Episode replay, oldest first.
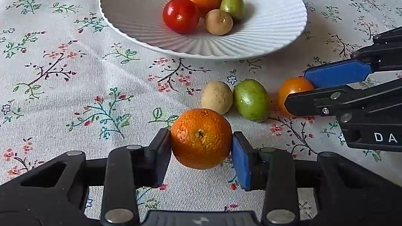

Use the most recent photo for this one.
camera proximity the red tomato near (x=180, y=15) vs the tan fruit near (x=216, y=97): The tan fruit.
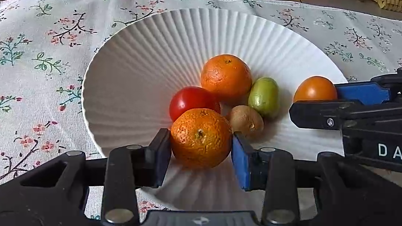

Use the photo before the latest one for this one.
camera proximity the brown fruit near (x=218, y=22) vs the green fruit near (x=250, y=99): The green fruit.
